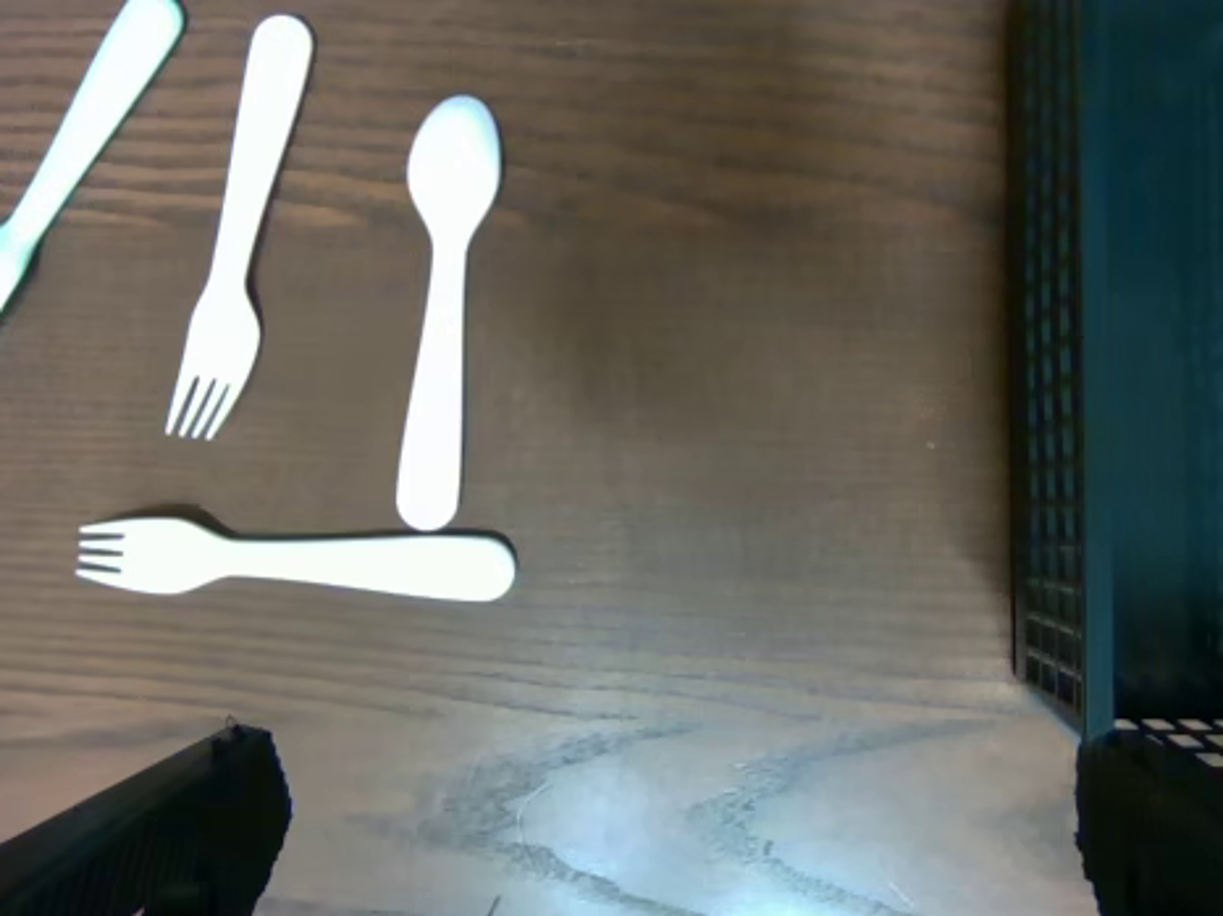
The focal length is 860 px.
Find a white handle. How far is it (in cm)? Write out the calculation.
Location: (413, 565)
Edge pixels: (229, 568), (515, 568)
Size in pixels = 515 − 229 = 286 px
Real size ≈ 10.4 cm
Depth = focal length × real size / size in pixels = 860 × 10.4 / 286 = 31.3 cm
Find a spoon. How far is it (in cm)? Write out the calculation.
Location: (455, 169)
Edge pixels: (442, 527), (456, 99)
Size in pixels = √((456 − 442)² + (527 − 99)²) = 428 px
Real size ≈ 15.8 cm
Depth = focal length × real size / size in pixels = 860 × 15.8 / 428 = 31.7 cm
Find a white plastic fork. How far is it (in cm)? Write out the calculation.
Location: (150, 555)
Edge pixels: (80, 554), (515, 562)
Size in pixels = √((515 − 80)² + (562 − 554)²) = 435 px
Real size ≈ 16.0 cm
Depth = focal length × real size / size in pixels = 860 × 16.0 / 435 = 31.6 cm
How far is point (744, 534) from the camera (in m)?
0.308
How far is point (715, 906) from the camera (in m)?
0.301
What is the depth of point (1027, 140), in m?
0.293
